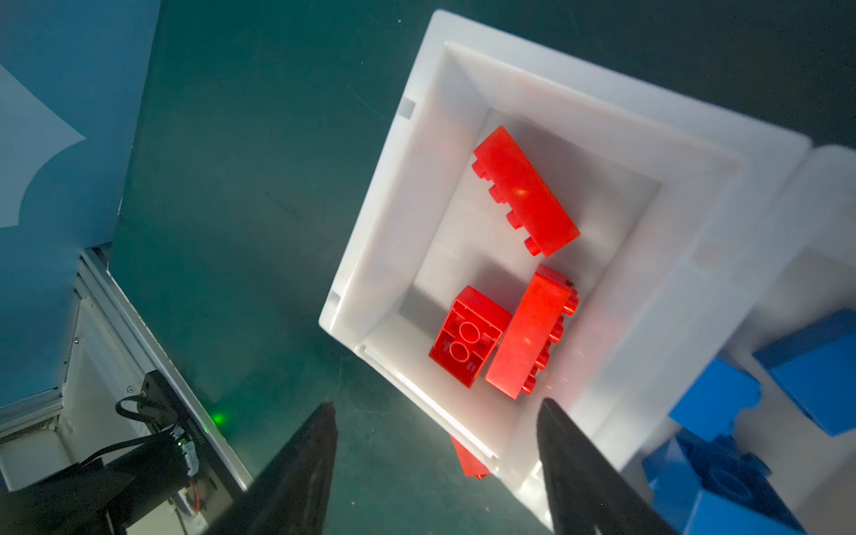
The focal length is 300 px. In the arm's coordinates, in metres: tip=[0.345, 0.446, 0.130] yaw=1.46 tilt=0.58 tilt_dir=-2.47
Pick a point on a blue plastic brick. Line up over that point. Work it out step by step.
Blue plastic brick: pixel (723, 391)
Spot straight below the gripper: (486, 338)
Offset right in the picture ≈ 0.100 m
Offset up in the picture ≈ -0.006 m
Picture right, in the arm's axes = (cos(yaw), sin(yaw)) = (cos(1.46), sin(1.46)) = (0.111, 0.994)
Picture up, in the arm's axes = (-sin(yaw), cos(yaw)) = (-0.994, 0.111)
Move = offset right × picture right + offset up × picture up = 0.100 × (0.111, 0.994) + (-0.006) × (-0.994, 0.111) = (0.017, 0.099) m
New position = tip + move = (0.345, 0.446) + (0.017, 0.099) = (0.362, 0.545) m
Distance to move = √(0.017² + 0.099²) = 0.100 m
Lined up before moving (within 0.02 m)? 0.100 ≥ 0.02, so no
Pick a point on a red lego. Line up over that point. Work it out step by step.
Red lego: pixel (504, 166)
Spot straight below the gripper: (486, 338)
Offset right in the picture ≈ 0.009 m
Offset up in the picture ≈ 0.088 m
Picture right, in the arm's axes = (cos(yaw), sin(yaw)) = (cos(1.46), sin(1.46)) = (0.111, 0.994)
Picture up, in the arm's axes = (-sin(yaw), cos(yaw)) = (-0.994, 0.111)
Move = offset right × picture right + offset up × picture up = 0.009 × (0.111, 0.994) + 0.088 × (-0.994, 0.111) = (-0.086, 0.019) m
New position = tip + move = (0.345, 0.446) + (-0.086, 0.019) = (0.259, 0.465) m
Distance to move = √((-0.086)² + 0.019²) = 0.088 m
Lined up before moving (within 0.02 m)? 0.088 ≥ 0.02, so no
